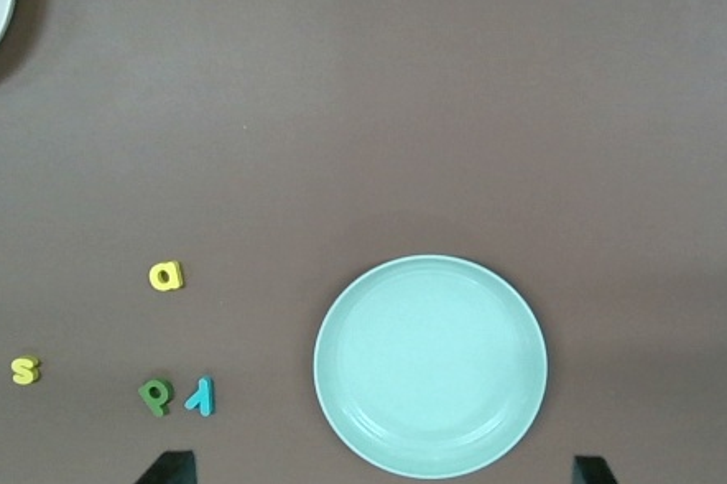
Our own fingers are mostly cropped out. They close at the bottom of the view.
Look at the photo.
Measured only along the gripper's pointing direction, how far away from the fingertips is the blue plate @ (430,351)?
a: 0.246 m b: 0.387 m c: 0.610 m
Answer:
b
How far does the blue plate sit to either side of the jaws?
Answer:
0.013 m right
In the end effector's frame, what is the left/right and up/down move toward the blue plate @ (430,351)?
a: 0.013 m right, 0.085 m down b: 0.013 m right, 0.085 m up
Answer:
a
